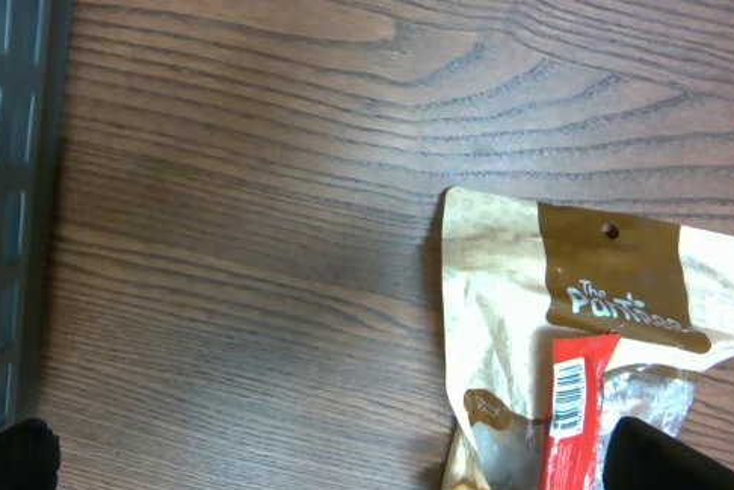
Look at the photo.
1. how far to the white barcode from the fingertips
Answer in m. Number only.
0.145
2. How far is the tan snack pouch from the end effector fingertips in m? Number only.
0.162
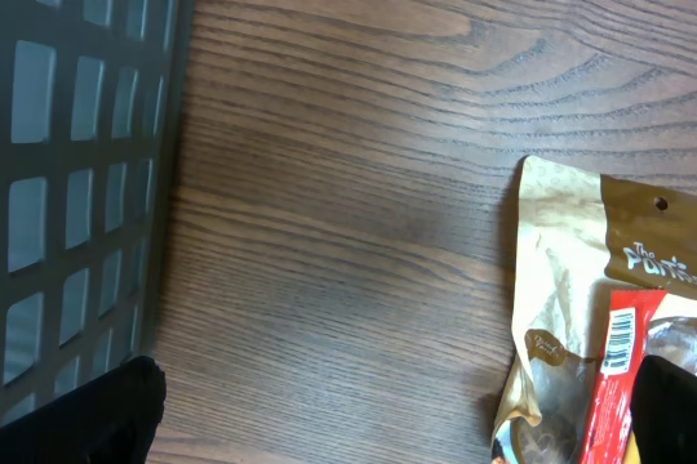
3. how far to the grey basket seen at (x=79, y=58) from the fingertips
Answer in m. Number only.
0.134
4. How far is the white barcode from the end effector fingertips in m? Number only.
0.149
